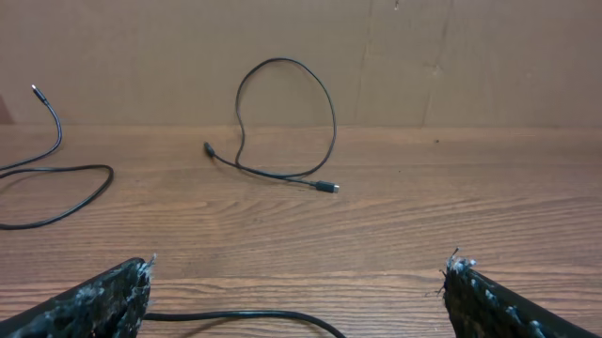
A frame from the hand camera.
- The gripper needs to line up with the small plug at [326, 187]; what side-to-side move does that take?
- 3.4 cm right, approximately.
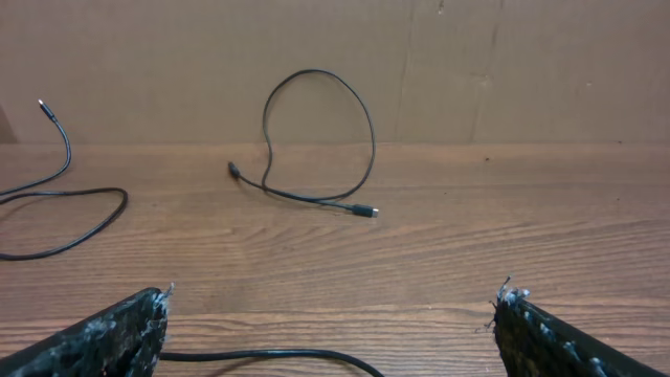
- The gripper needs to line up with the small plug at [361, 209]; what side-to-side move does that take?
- 3.2 cm right, approximately.
